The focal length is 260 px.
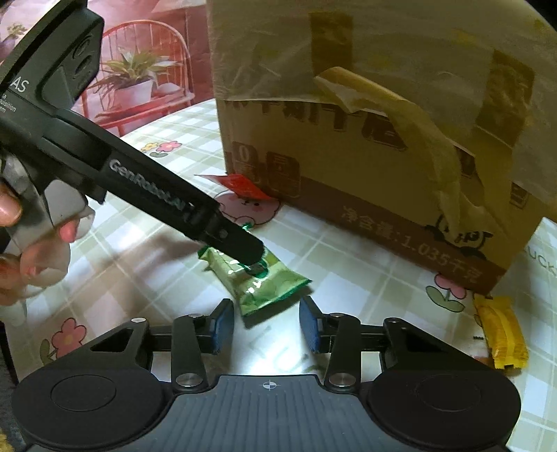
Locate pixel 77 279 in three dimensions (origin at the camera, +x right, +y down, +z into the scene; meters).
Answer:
(-0.192, 0.035, 0.205)

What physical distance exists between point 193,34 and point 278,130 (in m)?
0.834

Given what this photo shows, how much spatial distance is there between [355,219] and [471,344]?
14.9cm

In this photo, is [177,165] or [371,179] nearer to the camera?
[371,179]

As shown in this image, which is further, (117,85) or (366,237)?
(117,85)

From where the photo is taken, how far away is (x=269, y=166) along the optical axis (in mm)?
244

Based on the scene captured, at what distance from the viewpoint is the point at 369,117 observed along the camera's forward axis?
0.506 ft

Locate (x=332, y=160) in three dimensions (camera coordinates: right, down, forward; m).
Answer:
(0.048, -0.067, 0.197)

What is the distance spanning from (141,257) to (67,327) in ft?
0.331

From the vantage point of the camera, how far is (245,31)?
15.6 cm

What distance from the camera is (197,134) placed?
0.412 metres

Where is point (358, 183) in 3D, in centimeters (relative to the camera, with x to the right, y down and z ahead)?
(6.9, -4.8, 19.6)

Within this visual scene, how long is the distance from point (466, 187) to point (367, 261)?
10.4 centimetres

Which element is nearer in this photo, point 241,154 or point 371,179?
point 371,179

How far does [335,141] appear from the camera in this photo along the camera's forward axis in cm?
18.5

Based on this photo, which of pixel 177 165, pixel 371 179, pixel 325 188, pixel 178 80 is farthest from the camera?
pixel 178 80

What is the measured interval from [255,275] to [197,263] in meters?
0.068

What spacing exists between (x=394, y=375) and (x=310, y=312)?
2.39 inches

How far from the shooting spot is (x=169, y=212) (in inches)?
4.37

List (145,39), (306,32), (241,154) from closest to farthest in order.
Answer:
(306,32) → (241,154) → (145,39)

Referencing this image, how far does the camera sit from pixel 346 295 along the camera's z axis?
0.192 meters

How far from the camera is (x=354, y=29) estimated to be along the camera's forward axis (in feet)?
0.380

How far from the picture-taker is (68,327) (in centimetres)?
16.8
